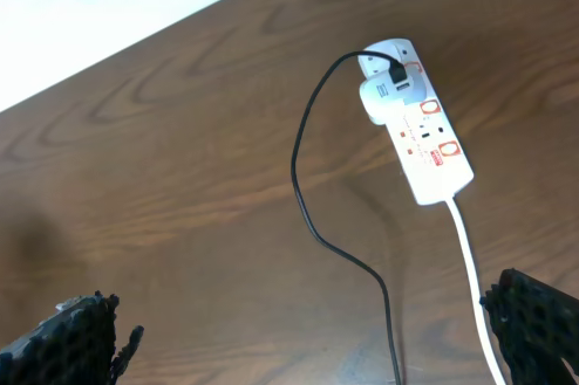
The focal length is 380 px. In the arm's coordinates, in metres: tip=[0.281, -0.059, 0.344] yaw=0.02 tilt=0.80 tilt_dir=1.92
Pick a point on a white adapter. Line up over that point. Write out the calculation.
White adapter: pixel (402, 103)
Where the gripper would land: (391, 303)
Offset right in the image ≈ 0.032 m
Offset up in the image ≈ 0.205 m
Image right, in the arm's axes = (cos(yaw), sin(yaw)) = (cos(0.02), sin(0.02)) = (1.000, 0.020)
Image up, in the arm's axes = (-sin(yaw), cos(yaw)) = (-0.020, 1.000)
Move = offset right × image right + offset up × image up = 0.032 × (1.000, 0.020) + 0.205 × (-0.020, 1.000) = (0.028, 0.206) m
Goal = tip + move = (0.281, -0.059) + (0.028, 0.206) = (0.309, 0.147) m
Length of the move = √(0.028² + 0.206²) = 0.208 m
Lined up before the move (within 0.02 m)? 0.208 ≥ 0.02, so no
